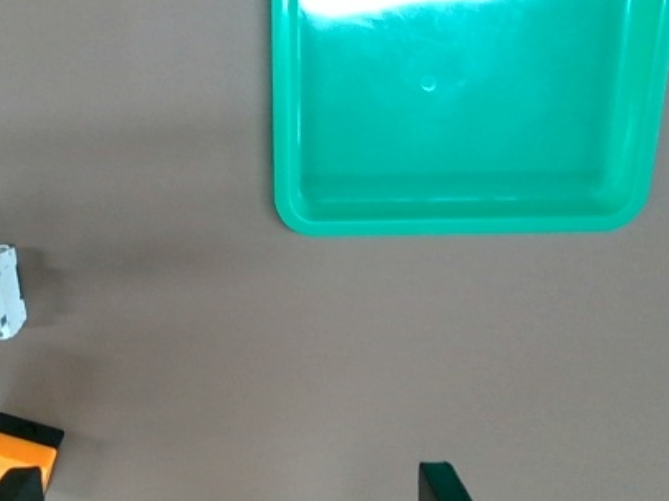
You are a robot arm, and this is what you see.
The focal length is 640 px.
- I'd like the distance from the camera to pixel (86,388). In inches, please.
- ~24.3 in
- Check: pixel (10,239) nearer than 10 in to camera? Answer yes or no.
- no
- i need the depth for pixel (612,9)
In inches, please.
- ~22.2 in
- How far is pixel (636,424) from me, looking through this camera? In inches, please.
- ~27.4 in
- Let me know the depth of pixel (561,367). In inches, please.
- ~26.2 in
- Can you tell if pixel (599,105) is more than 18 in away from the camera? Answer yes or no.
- yes
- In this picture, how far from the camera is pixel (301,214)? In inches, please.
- ~22.3 in
